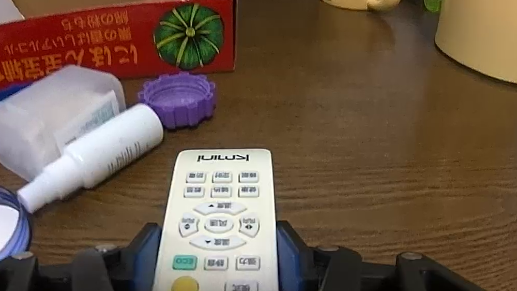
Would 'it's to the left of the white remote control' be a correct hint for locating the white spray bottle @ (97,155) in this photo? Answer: Yes.
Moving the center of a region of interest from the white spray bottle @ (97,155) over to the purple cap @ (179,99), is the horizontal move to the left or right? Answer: Right.
